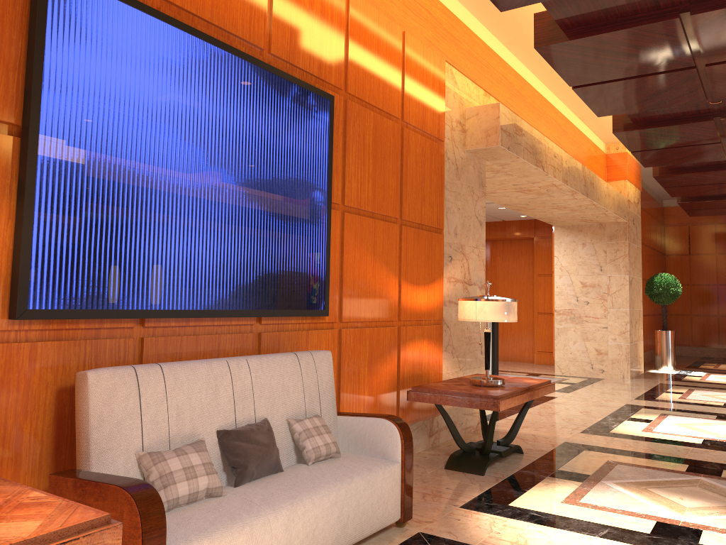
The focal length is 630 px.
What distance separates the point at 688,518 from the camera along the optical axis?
3.69 m

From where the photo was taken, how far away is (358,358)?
174 inches

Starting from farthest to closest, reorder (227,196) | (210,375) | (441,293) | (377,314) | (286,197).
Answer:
(441,293)
(377,314)
(286,197)
(227,196)
(210,375)

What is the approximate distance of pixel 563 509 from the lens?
3.81 meters

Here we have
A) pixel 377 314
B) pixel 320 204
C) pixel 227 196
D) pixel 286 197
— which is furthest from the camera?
pixel 377 314

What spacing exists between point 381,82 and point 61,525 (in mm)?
3809

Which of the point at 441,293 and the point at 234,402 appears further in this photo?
the point at 441,293

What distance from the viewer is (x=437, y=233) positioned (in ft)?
18.1

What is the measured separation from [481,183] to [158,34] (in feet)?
13.7

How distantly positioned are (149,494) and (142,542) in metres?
0.15

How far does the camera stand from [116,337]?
9.28 ft

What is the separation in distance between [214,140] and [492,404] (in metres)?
2.54

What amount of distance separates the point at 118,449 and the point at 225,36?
2.20 metres

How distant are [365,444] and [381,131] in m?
2.34

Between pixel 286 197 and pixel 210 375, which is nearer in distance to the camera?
pixel 210 375

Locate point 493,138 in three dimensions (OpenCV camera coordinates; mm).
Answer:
(1249, -1042, 6031)

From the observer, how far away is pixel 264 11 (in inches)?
145

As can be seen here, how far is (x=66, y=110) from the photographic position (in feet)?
8.47

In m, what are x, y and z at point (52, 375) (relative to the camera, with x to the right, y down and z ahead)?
(-1.26, 0.52, 2.55)

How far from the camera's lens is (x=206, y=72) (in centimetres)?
323

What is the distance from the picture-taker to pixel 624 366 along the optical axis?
1093cm

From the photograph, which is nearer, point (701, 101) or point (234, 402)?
point (234, 402)

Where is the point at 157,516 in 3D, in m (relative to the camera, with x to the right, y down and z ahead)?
(-0.68, 0.89, 2.08)
